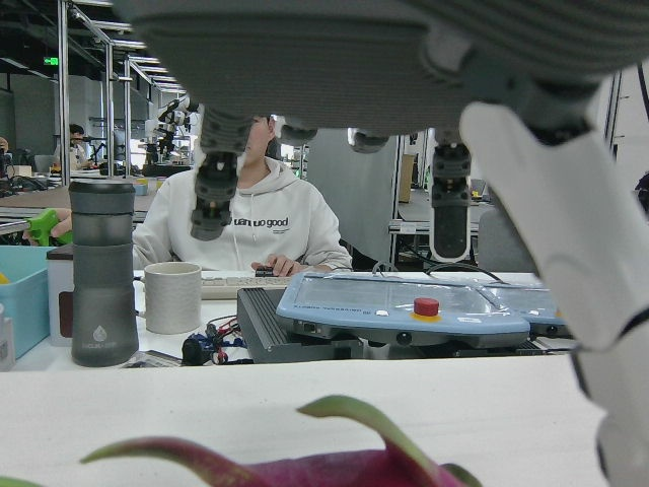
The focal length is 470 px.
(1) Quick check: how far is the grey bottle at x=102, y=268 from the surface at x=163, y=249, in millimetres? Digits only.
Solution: 765
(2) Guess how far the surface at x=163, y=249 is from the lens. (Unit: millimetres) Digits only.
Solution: 1309
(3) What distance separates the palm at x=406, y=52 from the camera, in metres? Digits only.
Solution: 0.081
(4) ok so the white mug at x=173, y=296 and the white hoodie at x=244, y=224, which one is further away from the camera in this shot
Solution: white hoodie
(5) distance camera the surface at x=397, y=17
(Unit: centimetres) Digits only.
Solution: 7.5
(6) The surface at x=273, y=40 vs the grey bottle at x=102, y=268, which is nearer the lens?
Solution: surface at x=273, y=40
